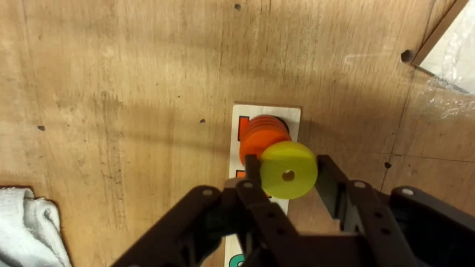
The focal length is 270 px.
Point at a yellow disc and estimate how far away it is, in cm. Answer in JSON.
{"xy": [289, 171], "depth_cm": 16.9}
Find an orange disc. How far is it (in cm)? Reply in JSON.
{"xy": [264, 135], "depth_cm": 18.3}
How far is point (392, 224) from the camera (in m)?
0.092
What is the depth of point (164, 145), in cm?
23.8
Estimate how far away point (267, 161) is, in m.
0.161
